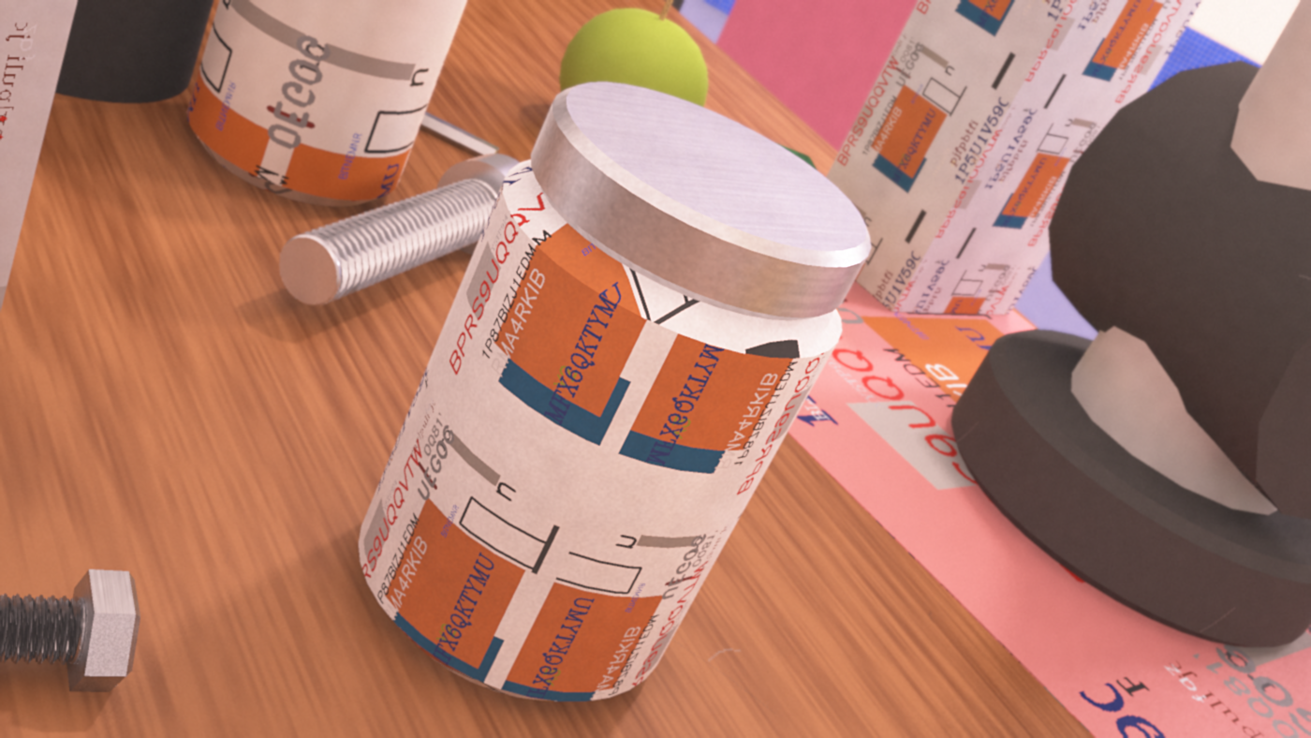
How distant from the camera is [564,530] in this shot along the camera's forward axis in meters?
0.268

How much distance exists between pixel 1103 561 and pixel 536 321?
253 millimetres

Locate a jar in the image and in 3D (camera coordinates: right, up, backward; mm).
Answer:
(607,392), at (-9, -4, -254)

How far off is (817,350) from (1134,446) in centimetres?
23.0

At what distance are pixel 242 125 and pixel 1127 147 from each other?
28.1cm

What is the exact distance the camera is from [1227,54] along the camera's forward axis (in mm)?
3450

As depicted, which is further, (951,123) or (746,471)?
(951,123)

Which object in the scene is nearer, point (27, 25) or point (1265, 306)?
point (27, 25)

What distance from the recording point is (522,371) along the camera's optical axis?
0.851ft

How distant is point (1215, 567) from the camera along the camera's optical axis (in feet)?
1.414

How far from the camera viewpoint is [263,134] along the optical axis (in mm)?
426

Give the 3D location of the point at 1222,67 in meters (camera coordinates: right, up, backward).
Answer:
(0.189, 0.100, -0.474)

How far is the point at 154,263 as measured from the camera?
378mm

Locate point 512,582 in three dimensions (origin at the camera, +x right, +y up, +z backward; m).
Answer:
(-0.027, -0.041, -0.274)

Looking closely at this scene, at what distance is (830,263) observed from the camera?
0.254 metres

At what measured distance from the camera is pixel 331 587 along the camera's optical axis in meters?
0.299

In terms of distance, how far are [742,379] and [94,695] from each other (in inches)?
4.99

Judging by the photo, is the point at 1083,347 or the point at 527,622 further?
the point at 1083,347
